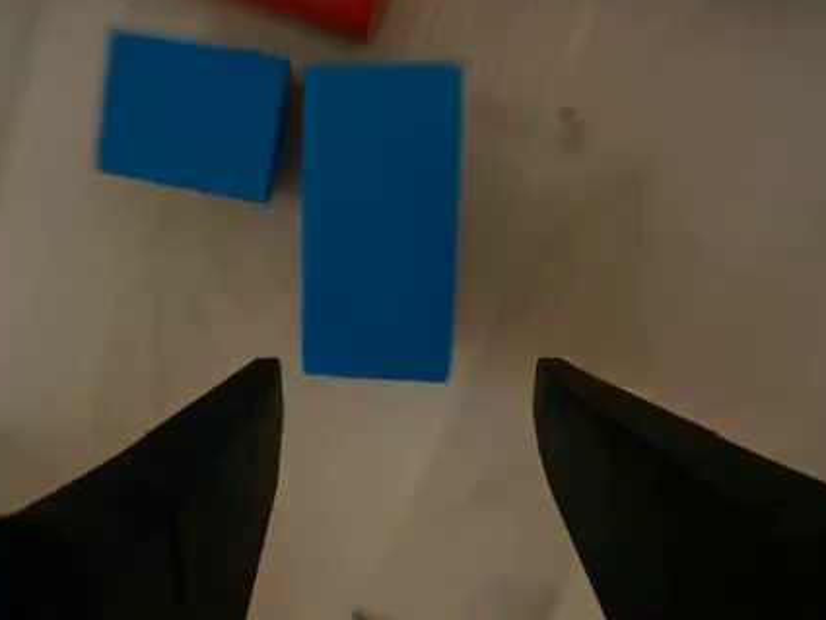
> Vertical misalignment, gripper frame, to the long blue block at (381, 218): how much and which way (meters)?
Target offset 0.026 m up.
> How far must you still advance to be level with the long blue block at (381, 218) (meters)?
0.015 m ahead.
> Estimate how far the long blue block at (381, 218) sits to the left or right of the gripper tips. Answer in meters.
Looks like 0.006 m left.
